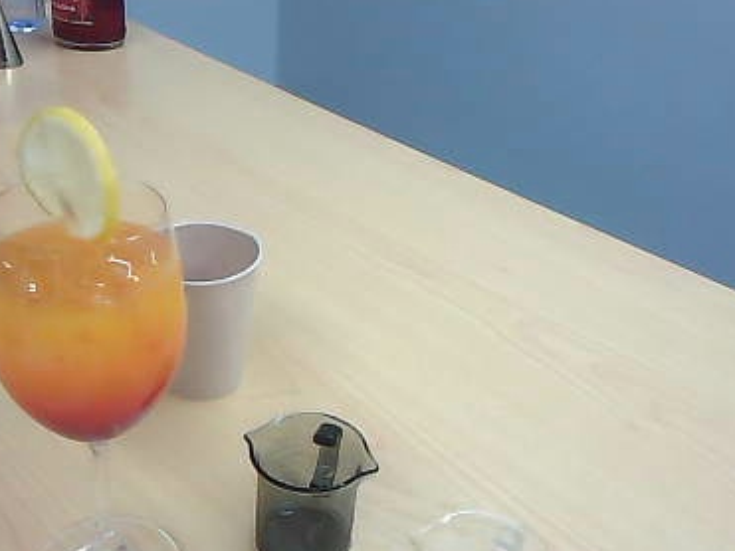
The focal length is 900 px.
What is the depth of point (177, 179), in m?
0.837
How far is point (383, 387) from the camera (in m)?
0.593
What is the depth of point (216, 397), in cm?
56.8
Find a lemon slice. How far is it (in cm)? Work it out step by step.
Position in the image: (64, 157)
Edges: (37, 199), (105, 144)
Size in pixels = sqrt((105 - 37)^2 + (199 - 144)^2) = 87 px
Real size: about 3.6 cm
Distance = focal length * real size / size in pixels = 900 * 3.6 / 87 = 37.2 cm
